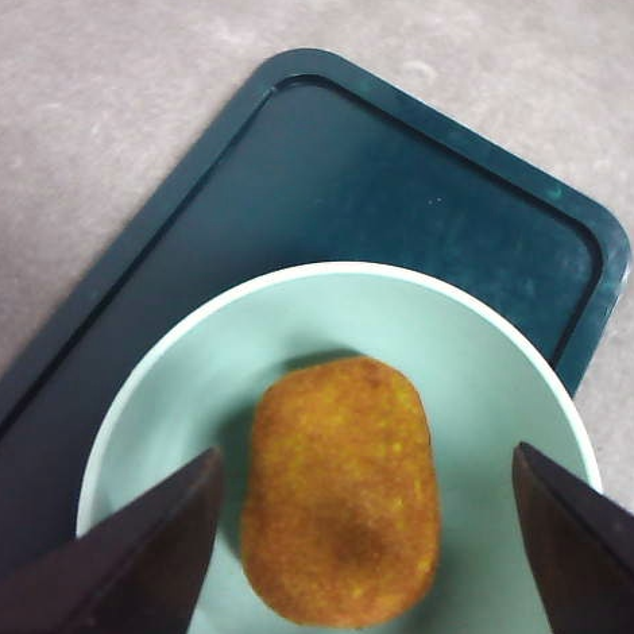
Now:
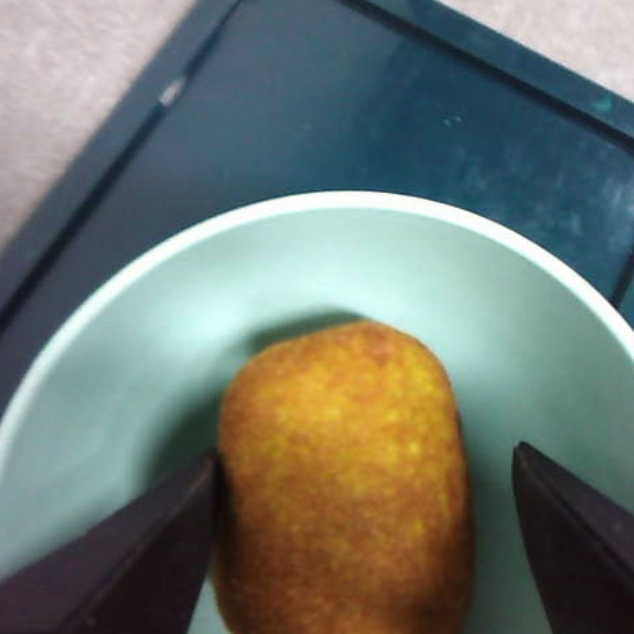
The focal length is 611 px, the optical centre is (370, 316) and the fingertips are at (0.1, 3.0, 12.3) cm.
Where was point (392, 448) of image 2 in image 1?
[381, 447]
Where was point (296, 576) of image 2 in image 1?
[309, 536]
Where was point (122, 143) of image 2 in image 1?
[170, 208]
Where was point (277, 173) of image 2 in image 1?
[294, 238]
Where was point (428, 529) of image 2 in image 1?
[405, 505]
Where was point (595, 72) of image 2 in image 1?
[552, 164]
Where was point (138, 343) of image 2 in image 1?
[194, 367]
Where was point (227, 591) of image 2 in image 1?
[254, 550]
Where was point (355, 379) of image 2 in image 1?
[355, 397]
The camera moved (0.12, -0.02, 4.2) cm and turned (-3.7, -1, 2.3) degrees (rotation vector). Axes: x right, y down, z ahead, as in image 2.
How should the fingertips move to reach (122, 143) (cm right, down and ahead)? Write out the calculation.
Match in image 1: (170, 208)
Lens distortion: small
Corrected for the turn = (170, 208) rotated by (3.7, 1, -2.3) degrees = (174, 176)
Disparity in x = 174 - 122 = 52 px
Pixels from centre = 174 - 370 = -196 px
Depth = (focal length × move right - pixels from centre × move ahead) / disparity = (611 × 0.12 - (-196) × 4.2) / 52 = (73.32 - (-823.2)) / 52 = 896.52 / 52 = 17.2 cm
Right of the camera = (x - centre x) × depth / focal length = (122 - 370) × 17.2 / 611 = -7.0 cm
Down from the camera = (y - centre y) × depth / focal length = (143 - 316) × 17.2 / 611 = -4.9 cm
Offset = (right, down, depth) - fingertips = (-7.0, -4.9, 17.2) - (0.1, 3.0, 12.3) = (-7.1, -7.9, 4.9) cm
Between the fingers? no
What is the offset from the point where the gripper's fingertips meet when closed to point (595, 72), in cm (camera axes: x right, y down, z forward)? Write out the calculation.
Match in image 1: (552, 164)
Lens distortion: small
Corrected for the turn = (552, 164) rotated by (3.7, 1, -2.3) degrees = (560, 113)
Disparity in y = 113 - 72 = 41 px
Pixels from centre = 113 - 316 = -203 px
Depth = (focal length × move down - pixels from centre × move ahead) / disparity = (611 × (-0.02) - (-203) × 4.2) / 41 = (-12.22 - (-852.6)) / 41 = 840.38 / 41 = 20.5 cm
Right of the camera = (x - centre x) × depth / focal length = (595 - 370) × 20.5 / 611 = 7.5 cm
Down from the camera = (y - centre y) × depth / focal length = (72 - 316) × 20.5 / 611 = -8.2 cm
Offset = (right, down, depth) - fingertips = (7.5, -8.2, 20.5) - (0.1, 3.0, 12.3) = (7.4, -11.2, 8.2) cm
Between the fingers? no
